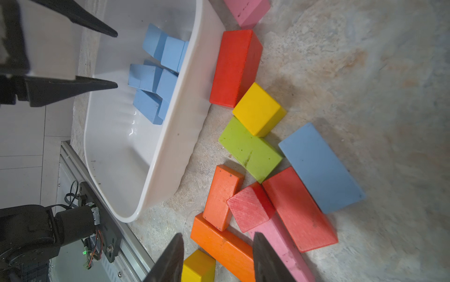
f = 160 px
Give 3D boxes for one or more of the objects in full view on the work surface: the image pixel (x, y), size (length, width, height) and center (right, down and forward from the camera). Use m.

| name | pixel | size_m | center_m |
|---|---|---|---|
| yellow block | [259, 113] | [0.033, 0.030, 0.030] | [0.033, -0.022, 0.145] |

